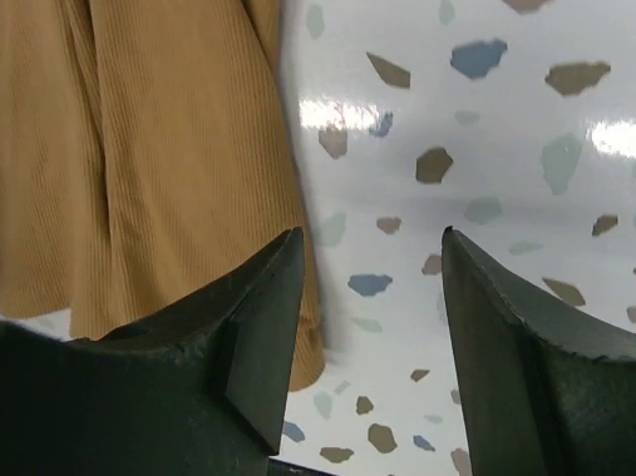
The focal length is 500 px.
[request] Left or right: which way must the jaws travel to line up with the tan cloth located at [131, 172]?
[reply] left
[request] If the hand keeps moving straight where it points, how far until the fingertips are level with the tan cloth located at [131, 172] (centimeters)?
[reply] 5.9cm
